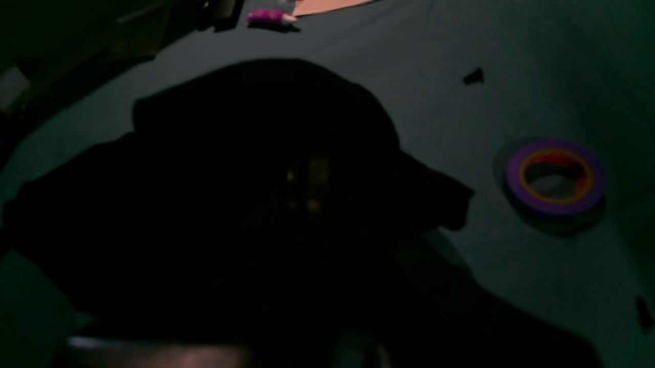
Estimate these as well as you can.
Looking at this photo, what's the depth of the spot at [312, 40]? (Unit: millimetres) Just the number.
295
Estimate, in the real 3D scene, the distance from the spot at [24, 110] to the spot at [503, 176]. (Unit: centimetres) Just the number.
68.0
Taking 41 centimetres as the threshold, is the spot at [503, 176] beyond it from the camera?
no
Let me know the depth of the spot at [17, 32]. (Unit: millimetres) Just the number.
478
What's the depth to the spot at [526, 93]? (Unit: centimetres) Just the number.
20.7
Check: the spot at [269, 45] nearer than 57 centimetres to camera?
yes
